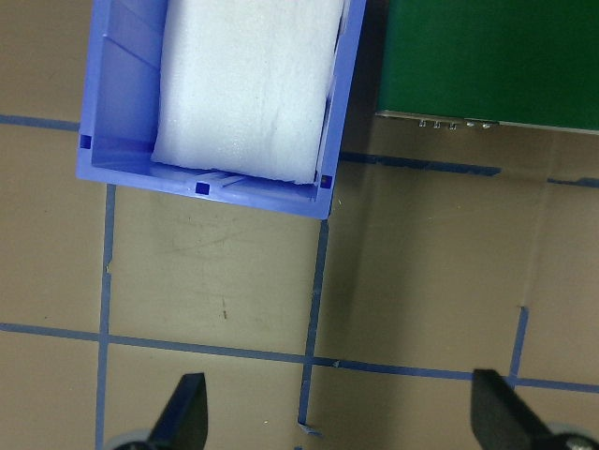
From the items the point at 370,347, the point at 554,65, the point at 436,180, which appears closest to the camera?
the point at 554,65

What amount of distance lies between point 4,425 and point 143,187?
1.364ft

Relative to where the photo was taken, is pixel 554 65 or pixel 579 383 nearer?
pixel 554 65

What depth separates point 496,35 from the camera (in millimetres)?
389

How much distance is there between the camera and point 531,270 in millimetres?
504

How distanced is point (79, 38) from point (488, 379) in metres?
0.484

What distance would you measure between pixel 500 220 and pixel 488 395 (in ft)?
1.299

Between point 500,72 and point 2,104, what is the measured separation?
49.9 centimetres

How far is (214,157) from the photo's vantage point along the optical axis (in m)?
0.440

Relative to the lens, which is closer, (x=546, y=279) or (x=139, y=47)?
(x=139, y=47)

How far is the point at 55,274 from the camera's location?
49.8 centimetres

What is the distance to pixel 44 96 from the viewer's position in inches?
17.95

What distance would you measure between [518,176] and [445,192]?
82 mm

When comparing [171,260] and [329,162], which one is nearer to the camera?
[329,162]

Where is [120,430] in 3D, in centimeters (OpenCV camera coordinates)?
(-23.1, 25.2, 53.8)

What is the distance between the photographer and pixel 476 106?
401 mm

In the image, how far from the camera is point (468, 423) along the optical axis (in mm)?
532

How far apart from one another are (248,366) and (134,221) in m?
0.212

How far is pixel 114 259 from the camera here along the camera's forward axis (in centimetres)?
49.3

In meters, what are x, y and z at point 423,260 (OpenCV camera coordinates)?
(0.131, 0.039, 0.495)

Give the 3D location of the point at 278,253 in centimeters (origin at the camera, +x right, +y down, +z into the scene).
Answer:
(-3.3, 3.1, 49.2)

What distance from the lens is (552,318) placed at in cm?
51.8

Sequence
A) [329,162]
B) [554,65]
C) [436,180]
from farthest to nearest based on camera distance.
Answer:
[436,180] > [554,65] > [329,162]
